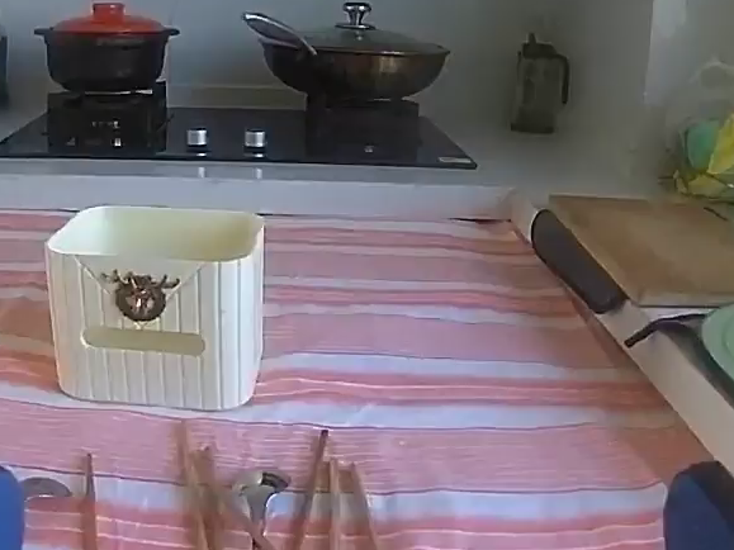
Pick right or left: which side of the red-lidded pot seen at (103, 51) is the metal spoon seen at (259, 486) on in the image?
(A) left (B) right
(B)

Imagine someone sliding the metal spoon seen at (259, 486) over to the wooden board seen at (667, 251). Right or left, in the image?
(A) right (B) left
(A)

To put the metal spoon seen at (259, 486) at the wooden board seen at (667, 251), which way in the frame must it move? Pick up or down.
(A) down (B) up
(B)

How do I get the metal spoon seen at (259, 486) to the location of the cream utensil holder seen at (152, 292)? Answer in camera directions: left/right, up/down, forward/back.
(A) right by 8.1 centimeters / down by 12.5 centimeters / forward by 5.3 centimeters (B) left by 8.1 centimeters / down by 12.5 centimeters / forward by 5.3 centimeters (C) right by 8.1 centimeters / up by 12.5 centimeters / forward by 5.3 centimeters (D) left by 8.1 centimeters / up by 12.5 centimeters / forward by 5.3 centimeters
(D)

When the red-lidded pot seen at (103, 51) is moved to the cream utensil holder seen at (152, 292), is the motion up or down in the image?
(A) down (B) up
(A)

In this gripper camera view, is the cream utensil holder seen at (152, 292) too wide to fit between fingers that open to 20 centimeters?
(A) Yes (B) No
(B)

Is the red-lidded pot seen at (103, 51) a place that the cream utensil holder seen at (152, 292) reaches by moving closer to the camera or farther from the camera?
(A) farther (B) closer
(A)

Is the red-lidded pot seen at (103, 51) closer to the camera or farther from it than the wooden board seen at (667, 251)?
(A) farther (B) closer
(A)

